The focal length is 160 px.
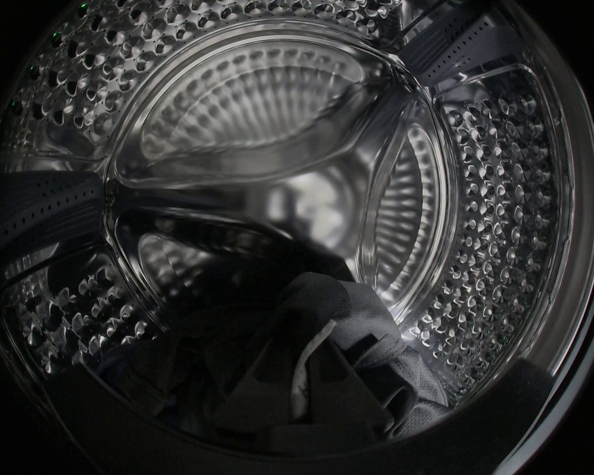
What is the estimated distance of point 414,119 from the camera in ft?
0.538

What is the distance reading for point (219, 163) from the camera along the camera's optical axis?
0.132 m

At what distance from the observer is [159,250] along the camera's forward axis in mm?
147

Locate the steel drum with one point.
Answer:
[496, 204]

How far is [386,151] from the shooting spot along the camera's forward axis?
0.506 ft

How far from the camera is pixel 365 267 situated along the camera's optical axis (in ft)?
0.580

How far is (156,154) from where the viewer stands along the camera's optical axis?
0.398 ft

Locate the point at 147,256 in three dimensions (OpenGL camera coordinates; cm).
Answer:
(-17.0, -2.3, -14.4)

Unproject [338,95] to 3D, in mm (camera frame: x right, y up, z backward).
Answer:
(47, 154, -136)

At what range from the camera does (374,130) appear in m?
0.145

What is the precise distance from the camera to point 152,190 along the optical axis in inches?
5.06
